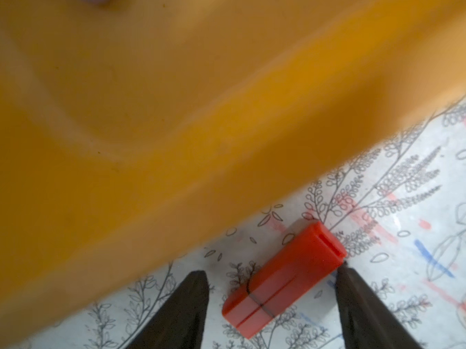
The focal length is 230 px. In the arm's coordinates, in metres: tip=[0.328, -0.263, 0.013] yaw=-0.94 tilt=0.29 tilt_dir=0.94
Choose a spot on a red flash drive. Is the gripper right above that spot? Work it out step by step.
Red flash drive: at (313, 254)
Where the gripper would land: (268, 279)
Gap right in the picture ≈ 0.018 m
Gap up in the picture ≈ 0.014 m
Picture right, in the arm's axes = (cos(yaw), sin(yaw)) = (cos(-0.94), sin(-0.94)) = (0.590, -0.808)
Picture up, in the arm's axes = (-sin(yaw), cos(yaw)) = (0.808, 0.590)
Move = gap right × picture right + gap up × picture up = 0.018 × (0.590, -0.808) + 0.014 × (0.808, 0.590) = (0.022, -0.006) m
New position = tip + move = (0.328, -0.263) + (0.022, -0.006) = (0.350, -0.269) m
Distance to move = √(0.022² + (-0.006)²) = 0.023 m
Lined up (within 0.02 m)? 0.023 ≥ 0.02, so no
